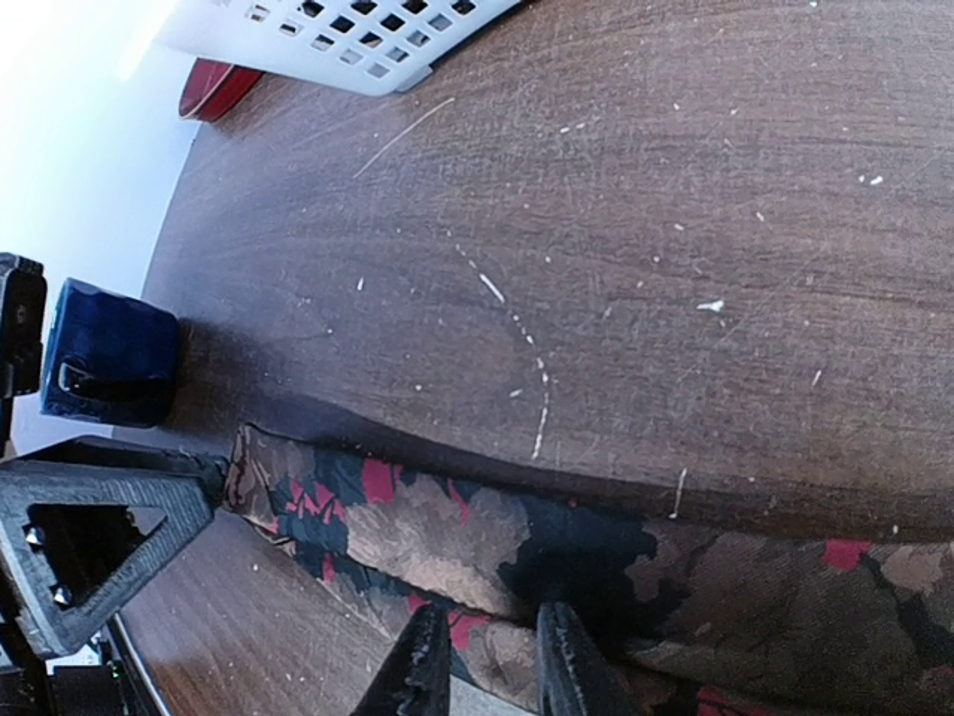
The remaining forward travel before the fingers are even with the white lattice basket located at <376, 48> is 12 centimetres.
For the jaws to point directly at the white lattice basket located at <376, 48>, the camera frame direction is up.
In the photo, the white lattice basket located at <376, 48> is found to the left of the gripper.
In this image, the depth of the small dark blue mug located at <111, 361> is roughly 24 centimetres.
Measured left/right from the fingertips, the small dark blue mug located at <111, 361> sits 22 centimetres left.
